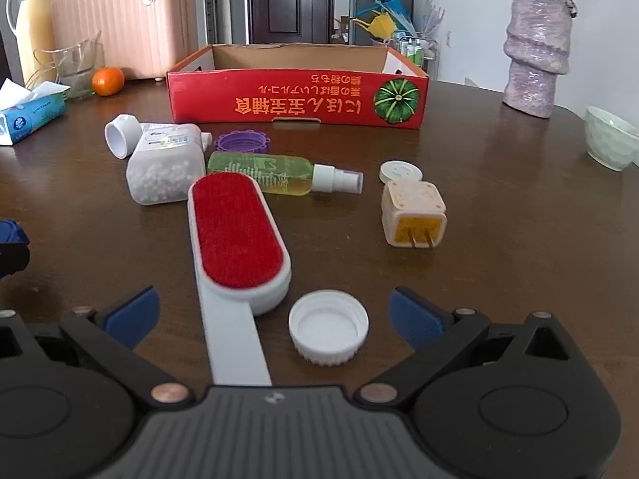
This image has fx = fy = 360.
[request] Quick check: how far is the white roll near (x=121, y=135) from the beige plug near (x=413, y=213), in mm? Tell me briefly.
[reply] ~295 millimetres
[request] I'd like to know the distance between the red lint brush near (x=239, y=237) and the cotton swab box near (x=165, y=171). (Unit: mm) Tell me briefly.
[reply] Just about 109 millimetres.
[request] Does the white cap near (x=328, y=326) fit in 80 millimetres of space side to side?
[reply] yes
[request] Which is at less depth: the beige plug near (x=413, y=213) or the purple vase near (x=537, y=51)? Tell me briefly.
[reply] The beige plug.
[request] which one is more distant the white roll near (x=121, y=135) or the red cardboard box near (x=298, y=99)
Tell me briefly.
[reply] Probably the red cardboard box.
